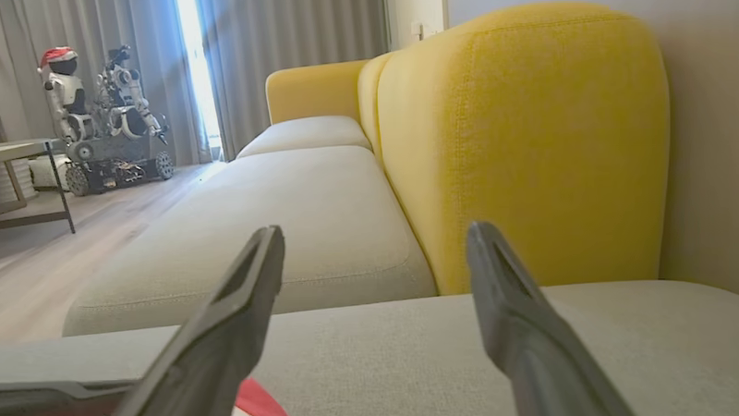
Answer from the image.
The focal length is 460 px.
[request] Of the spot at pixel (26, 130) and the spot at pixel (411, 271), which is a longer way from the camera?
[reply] The spot at pixel (26, 130)
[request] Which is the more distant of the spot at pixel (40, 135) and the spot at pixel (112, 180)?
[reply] The spot at pixel (40, 135)
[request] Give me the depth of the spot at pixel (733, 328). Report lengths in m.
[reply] 0.39 m
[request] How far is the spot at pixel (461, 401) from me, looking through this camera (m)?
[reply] 0.32 m
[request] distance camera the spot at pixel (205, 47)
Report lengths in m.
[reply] 3.59 m
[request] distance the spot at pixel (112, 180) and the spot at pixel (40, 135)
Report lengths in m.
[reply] 1.07 m
